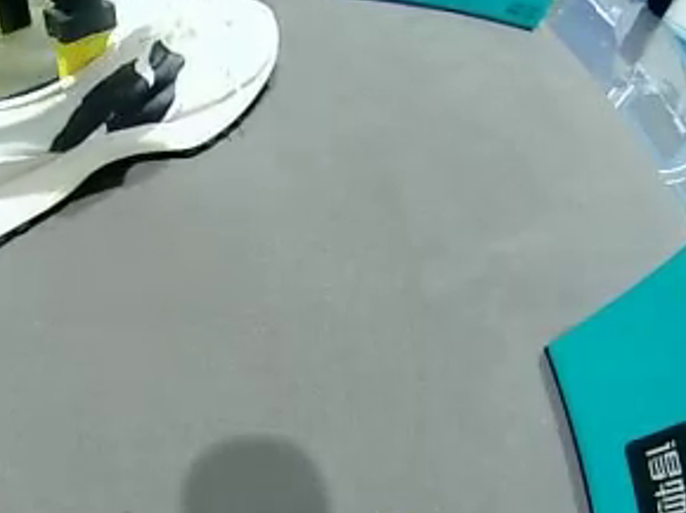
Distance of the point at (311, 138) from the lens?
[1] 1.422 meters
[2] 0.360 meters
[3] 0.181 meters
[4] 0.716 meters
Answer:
[2] 0.360 meters
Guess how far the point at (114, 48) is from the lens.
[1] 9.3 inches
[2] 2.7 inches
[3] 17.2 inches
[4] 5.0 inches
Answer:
[1] 9.3 inches
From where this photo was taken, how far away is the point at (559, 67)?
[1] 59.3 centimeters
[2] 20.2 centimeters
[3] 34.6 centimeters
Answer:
[1] 59.3 centimeters
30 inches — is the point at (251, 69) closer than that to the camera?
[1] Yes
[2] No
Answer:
[1] Yes
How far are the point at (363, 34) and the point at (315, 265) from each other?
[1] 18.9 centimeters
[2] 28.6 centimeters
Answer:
[2] 28.6 centimeters
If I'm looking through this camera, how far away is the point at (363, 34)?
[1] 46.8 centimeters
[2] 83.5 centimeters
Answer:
[1] 46.8 centimeters
